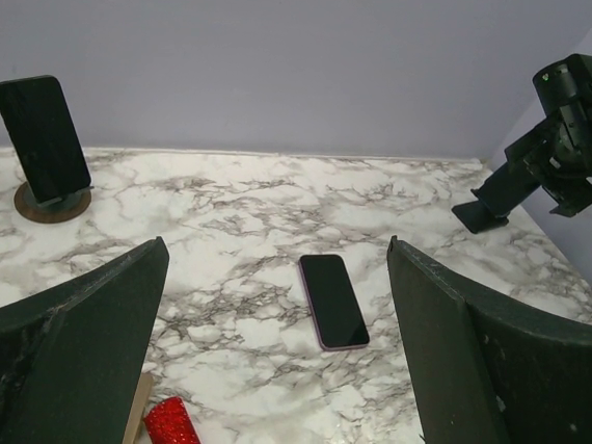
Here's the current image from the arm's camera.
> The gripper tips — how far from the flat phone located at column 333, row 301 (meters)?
Around 0.440 meters to the flat phone located at column 333, row 301.
